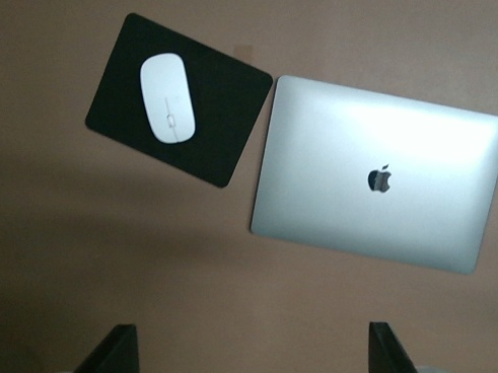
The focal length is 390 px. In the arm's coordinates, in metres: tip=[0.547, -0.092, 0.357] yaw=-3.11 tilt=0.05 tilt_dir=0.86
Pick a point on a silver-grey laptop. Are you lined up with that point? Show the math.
Silver-grey laptop: pixel (378, 173)
Going straight down, the gripper lands at: (281, 195)
Offset right in the image ≈ 0.127 m
Offset up in the image ≈ 0.026 m
Image right, in the arm's axes = (cos(yaw), sin(yaw)) = (cos(-3.11), sin(-3.11)) = (-1.000, -0.032)
Image up, in the arm's axes = (-sin(yaw), cos(yaw)) = (0.032, -1.000)
Move = offset right × image right + offset up × image up = 0.127 × (-1.000, -0.032) + 0.026 × (0.032, -1.000) = (-0.126, -0.030) m
New position = tip + move = (0.547, -0.092) + (-0.126, -0.030) = (0.421, -0.122) m
Length of the move = √((-0.126)² + (-0.030)²) = 0.130 m
Lined up (within 0.02 m)? 0.130 ≥ 0.02, so no
